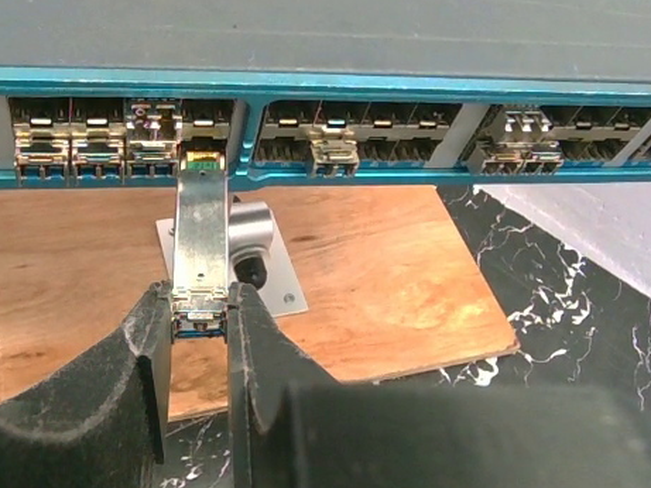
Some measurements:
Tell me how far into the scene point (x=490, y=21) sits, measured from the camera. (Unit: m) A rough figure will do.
0.19 metres

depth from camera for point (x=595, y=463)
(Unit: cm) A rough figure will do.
3 centimetres

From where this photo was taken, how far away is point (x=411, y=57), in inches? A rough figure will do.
7 inches

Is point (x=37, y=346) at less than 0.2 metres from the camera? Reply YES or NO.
NO

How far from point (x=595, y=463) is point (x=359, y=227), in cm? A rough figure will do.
51 centimetres

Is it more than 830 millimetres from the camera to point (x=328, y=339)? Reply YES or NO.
NO

